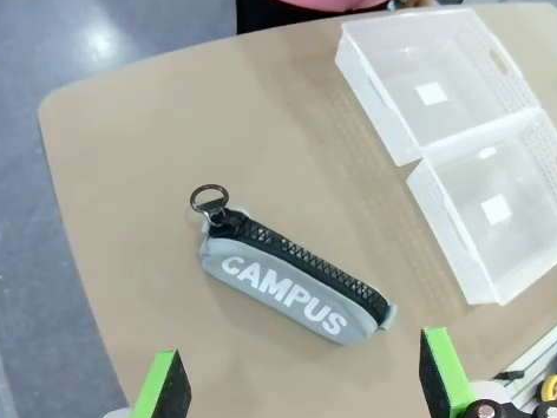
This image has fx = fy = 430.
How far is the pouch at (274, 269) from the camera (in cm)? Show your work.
Actual span ≈ 20.4 cm
Edges: (205, 223), (371, 334)
Span in the image = √((371 - 205)² + (334 - 223)²) = 200 px
Depth = focal length × actual span / span in the image = 430 × 20.4 / 200 = 43.9 cm
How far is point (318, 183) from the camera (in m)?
0.55
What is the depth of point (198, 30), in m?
1.71
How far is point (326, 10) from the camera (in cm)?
77.7
